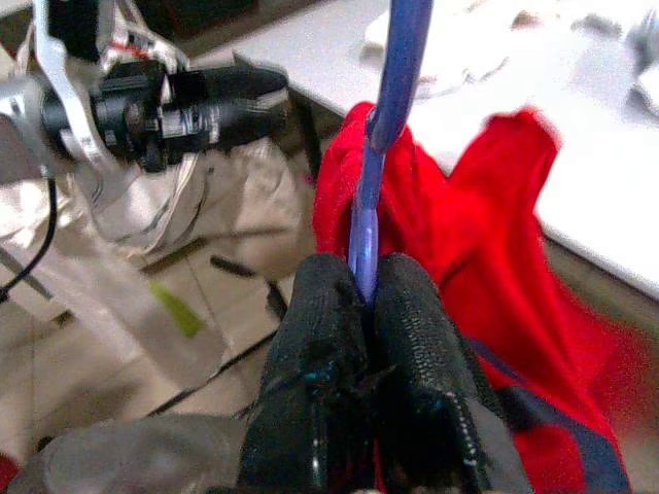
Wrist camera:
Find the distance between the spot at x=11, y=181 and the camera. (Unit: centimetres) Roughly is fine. 26 centimetres
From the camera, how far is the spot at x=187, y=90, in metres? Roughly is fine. 0.28 metres
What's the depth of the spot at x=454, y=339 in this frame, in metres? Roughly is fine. 0.06 metres
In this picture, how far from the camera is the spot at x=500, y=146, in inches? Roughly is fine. 11 inches
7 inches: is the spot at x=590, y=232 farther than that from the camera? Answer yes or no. Yes
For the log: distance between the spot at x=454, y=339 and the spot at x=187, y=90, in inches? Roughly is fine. 11 inches
